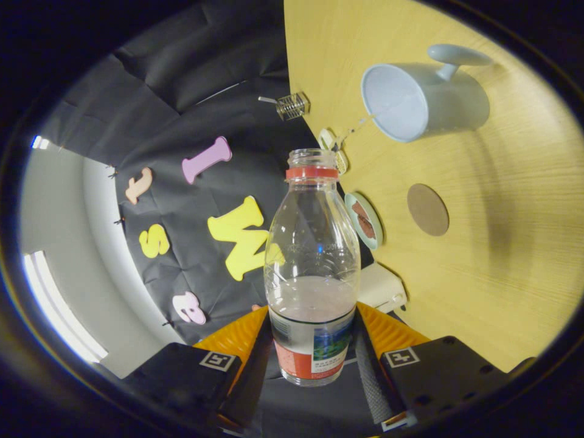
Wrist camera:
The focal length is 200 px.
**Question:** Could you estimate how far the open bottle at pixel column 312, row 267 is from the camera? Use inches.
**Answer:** 3.8 in.

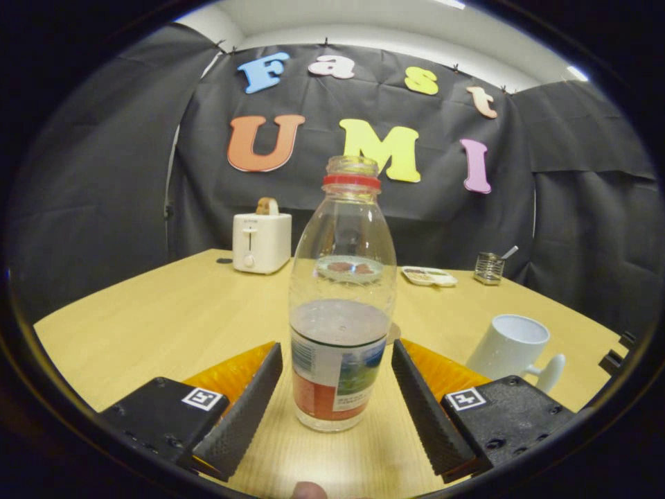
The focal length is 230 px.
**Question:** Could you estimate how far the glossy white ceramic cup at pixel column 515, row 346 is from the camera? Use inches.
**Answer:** 5.1 in.

